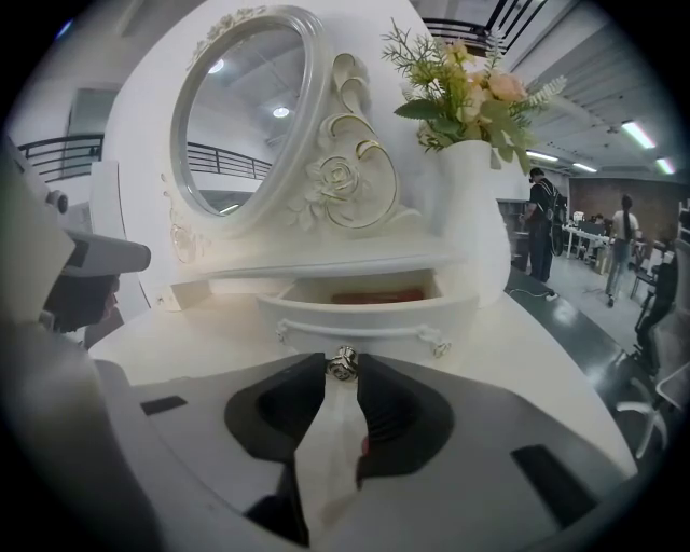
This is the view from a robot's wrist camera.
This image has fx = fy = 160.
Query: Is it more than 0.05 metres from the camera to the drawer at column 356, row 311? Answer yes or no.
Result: Yes
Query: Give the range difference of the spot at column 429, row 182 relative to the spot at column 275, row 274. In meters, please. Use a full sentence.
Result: The spot at column 429, row 182 is more remote from the camera than the spot at column 275, row 274 by 0.054 metres.
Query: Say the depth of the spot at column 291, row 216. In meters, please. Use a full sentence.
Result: The spot at column 291, row 216 appears at a camera distance of 0.271 metres.
